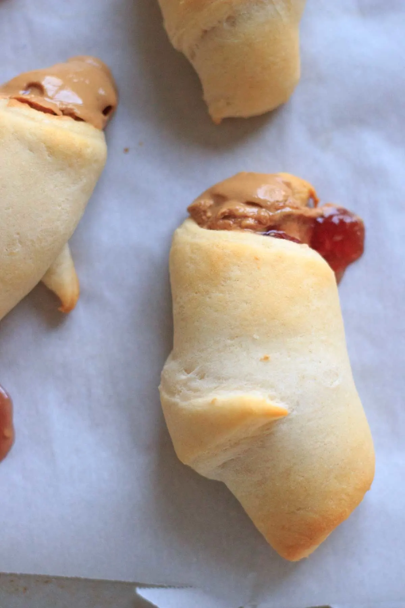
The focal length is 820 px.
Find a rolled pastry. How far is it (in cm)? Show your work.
Position in the image: (266, 362)
Opposite edges: (232, 180), (299, 557)
Size in the image = sqrt((299 - 232)^2 + (557 - 180)^2) = 383 px
True size ≈ 10.0 cm
Distance = focal length * true size / size in the image = 820 * 10.0 / 383 = 21.4 cm
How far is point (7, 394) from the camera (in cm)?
24.3
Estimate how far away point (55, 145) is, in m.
0.219
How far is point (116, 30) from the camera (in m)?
0.245
